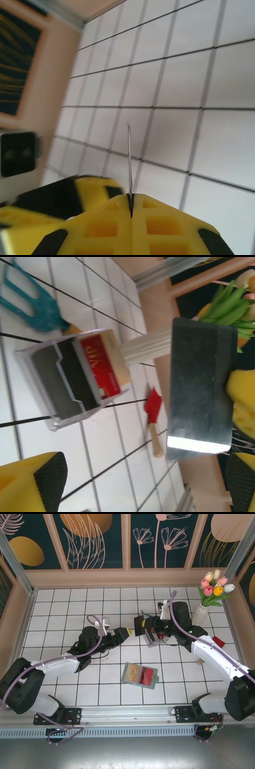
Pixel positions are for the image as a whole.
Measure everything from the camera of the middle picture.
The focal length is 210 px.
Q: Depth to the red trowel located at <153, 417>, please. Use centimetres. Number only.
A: 54.3
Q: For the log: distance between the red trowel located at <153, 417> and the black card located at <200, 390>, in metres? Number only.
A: 0.417
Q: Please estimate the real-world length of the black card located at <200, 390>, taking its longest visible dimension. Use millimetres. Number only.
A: 84
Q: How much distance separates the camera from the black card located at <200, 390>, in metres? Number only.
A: 0.133
